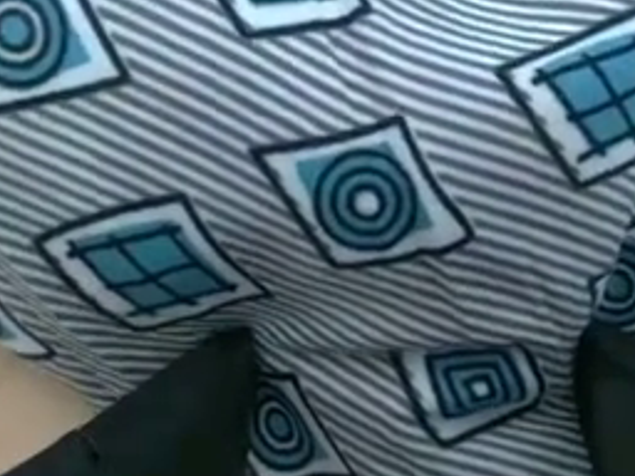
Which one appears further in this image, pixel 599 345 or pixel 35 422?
pixel 35 422

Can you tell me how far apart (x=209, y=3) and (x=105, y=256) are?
31 mm

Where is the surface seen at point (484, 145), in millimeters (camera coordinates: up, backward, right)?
(11, -90, 19)

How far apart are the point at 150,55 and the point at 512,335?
54 millimetres

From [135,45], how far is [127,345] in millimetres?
40

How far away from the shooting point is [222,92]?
86 millimetres

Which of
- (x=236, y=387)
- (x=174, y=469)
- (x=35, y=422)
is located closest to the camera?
(x=174, y=469)

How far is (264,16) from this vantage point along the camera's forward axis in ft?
0.287

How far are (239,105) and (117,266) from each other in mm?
24

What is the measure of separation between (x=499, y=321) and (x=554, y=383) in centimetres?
1.4

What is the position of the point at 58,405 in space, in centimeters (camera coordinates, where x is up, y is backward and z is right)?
(-2.5, -12.0, -3.8)

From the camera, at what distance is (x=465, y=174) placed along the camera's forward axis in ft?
0.297

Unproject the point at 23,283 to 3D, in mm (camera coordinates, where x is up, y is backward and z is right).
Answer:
(-5, -95, -34)

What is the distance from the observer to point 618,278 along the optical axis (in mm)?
107

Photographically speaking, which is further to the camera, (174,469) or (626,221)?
(626,221)

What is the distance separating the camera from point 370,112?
0.089 metres

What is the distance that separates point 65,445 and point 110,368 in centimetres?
3.4

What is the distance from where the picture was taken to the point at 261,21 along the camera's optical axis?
0.287ft

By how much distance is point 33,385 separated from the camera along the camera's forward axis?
0.121 meters

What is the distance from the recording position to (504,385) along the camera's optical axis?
4.07 inches

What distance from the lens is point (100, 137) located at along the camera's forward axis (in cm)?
8.6

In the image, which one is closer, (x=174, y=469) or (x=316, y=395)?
(x=174, y=469)

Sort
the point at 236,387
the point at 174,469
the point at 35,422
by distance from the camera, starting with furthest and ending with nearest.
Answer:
the point at 35,422 > the point at 236,387 > the point at 174,469
